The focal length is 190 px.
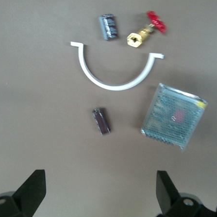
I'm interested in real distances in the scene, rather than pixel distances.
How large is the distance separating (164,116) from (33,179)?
1.116ft

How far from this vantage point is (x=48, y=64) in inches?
17.43

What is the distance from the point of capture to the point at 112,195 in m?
0.533

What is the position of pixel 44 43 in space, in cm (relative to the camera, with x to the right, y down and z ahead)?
(-14.4, -14.8, 43.0)

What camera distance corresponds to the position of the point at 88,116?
0.471 m

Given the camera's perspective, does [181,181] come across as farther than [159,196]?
Yes

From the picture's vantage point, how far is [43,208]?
0.566 metres

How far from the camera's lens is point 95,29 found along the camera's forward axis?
412 millimetres

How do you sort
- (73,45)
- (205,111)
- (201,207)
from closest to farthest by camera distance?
(201,207) → (73,45) → (205,111)

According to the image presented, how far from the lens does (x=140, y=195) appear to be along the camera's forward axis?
0.524 metres

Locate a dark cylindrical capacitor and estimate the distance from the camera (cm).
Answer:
(101, 121), 45.5 cm

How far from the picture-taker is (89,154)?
0.501 metres

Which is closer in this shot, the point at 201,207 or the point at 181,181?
the point at 201,207

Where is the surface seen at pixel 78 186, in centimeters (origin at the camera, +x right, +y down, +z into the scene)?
(-8.4, 22.2, 53.3)

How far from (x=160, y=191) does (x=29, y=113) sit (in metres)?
0.422

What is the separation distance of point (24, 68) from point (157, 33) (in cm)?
31.7

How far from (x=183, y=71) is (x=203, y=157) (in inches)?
9.02

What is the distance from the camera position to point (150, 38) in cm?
40.7
